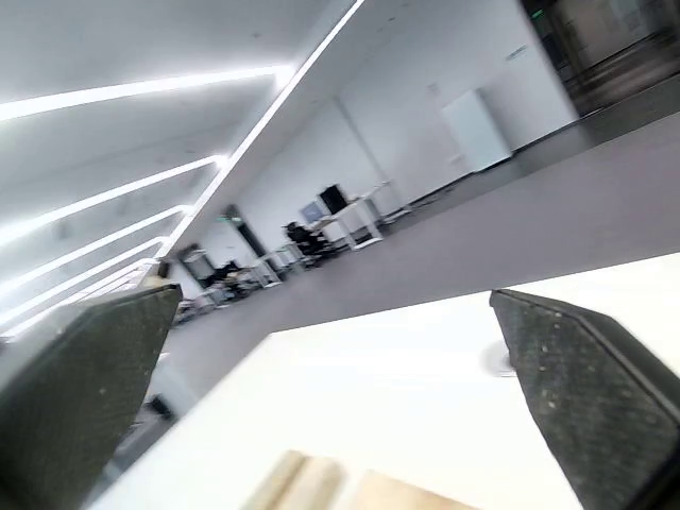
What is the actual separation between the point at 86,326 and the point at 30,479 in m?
0.025

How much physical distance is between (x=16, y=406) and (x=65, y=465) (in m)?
0.015

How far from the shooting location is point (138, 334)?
0.075 m

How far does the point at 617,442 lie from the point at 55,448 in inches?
3.68

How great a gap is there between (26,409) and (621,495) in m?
0.095

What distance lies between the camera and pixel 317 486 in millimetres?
274

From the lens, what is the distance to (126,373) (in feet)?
0.231

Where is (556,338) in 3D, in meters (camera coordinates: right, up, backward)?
(0.046, -0.014, -0.068)

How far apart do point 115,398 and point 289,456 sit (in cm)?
31.7

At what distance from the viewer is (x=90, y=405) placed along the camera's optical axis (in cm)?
6.0

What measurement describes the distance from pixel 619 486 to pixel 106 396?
95mm

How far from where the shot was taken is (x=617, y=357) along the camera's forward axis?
0.055 m

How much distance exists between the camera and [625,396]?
2.07 inches

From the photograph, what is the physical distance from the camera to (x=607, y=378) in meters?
0.056

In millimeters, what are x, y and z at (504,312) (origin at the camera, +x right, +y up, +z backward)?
(44, -11, -87)

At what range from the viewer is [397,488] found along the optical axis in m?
0.224

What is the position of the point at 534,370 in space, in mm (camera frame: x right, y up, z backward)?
(45, -22, -74)

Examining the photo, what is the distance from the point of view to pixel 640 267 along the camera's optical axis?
1.000 ft
